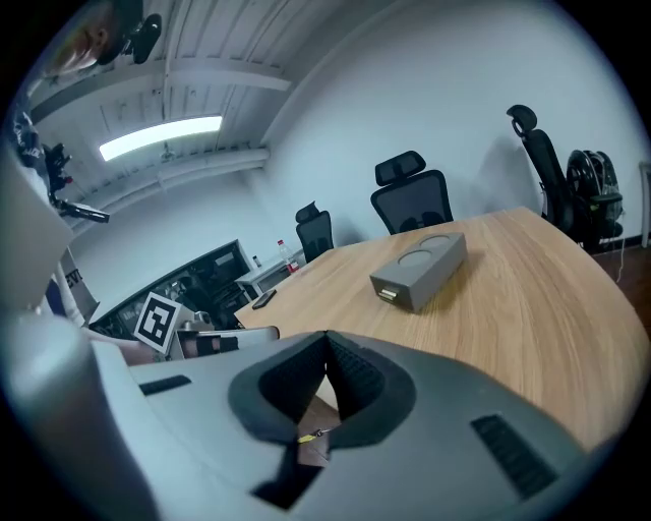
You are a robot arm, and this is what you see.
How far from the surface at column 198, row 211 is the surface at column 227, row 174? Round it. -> Roughly 0.9m.
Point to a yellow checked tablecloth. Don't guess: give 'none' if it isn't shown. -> none
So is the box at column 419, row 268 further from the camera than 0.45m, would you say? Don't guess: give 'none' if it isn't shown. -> Nope.
